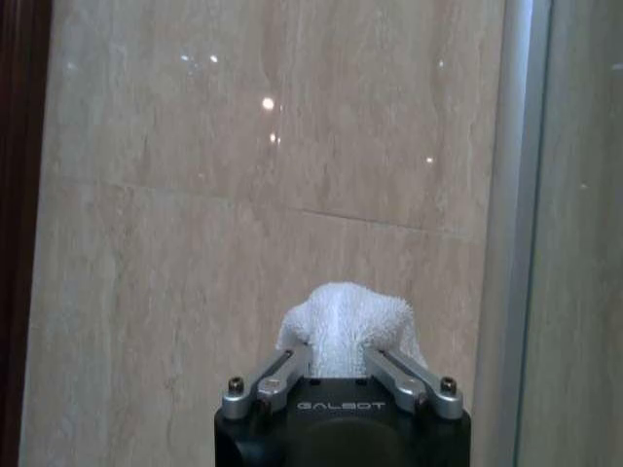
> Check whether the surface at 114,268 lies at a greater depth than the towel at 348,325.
yes
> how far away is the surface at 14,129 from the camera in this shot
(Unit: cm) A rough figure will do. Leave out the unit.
31
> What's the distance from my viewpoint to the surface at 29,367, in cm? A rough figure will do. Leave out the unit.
33
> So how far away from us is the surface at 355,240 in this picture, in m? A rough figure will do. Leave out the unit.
0.36
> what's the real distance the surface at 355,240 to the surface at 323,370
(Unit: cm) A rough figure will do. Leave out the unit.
21
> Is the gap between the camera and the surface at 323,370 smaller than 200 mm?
yes
